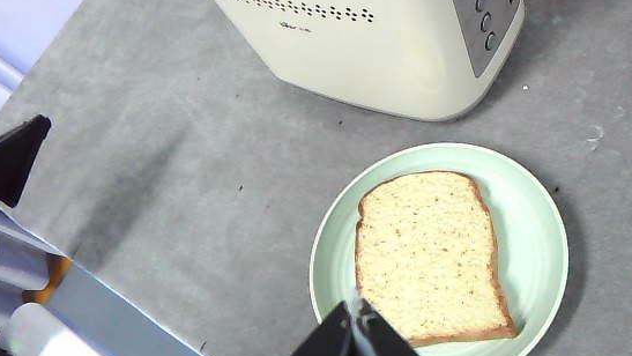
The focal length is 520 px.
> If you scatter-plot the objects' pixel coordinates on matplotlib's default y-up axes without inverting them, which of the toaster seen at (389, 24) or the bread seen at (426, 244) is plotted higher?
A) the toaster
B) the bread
B) the bread
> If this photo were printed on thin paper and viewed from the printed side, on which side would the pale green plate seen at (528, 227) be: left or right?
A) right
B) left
A) right
